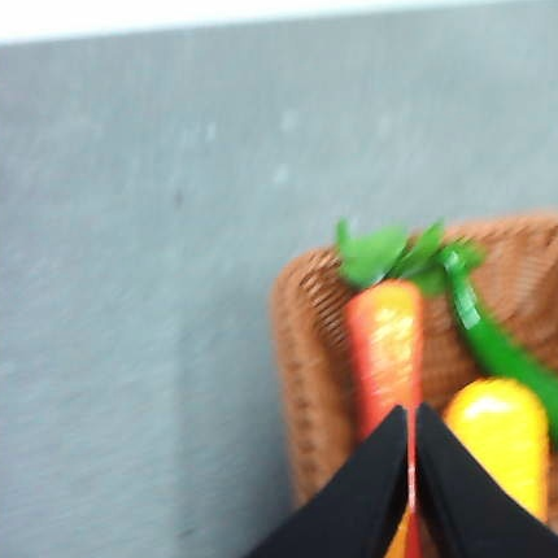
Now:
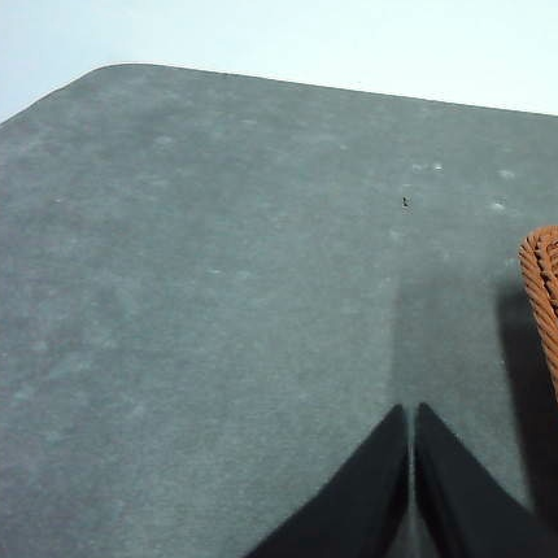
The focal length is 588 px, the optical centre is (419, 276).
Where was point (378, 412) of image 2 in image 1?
[168, 499]
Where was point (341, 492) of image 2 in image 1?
on the gripper
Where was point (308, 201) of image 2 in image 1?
[66, 234]
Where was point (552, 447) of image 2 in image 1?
hidden
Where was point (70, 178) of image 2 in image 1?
out of view
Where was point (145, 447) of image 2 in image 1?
out of view
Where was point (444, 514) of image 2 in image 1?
on the gripper
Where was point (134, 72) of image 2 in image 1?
out of view
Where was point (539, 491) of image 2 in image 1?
hidden
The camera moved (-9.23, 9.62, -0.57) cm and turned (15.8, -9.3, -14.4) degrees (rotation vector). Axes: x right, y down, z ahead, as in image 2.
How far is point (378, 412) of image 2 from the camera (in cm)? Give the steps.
In image 1: (168, 499)
Lens distortion: small
With the camera's turn undone = (168, 499) rotated by (-15.8, 9.3, 14.4) degrees = (177, 619)
Shift in y = 619 - 412 = 207 px
Pixels from centre = 619 - 276 = 343 px
Depth = (focal length × move down - pixels from centre × move ahead) / shift = (588 × 9.62 - 343 × (-0.57)) / 207 = (5656.56 - (-195.51)) / 207 = 5852.07 / 207 = 28.3 cm
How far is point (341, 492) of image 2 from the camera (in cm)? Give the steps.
In image 1: it moves with the camera, so can't triangulate
Depth by eye ≈ 8.8 cm
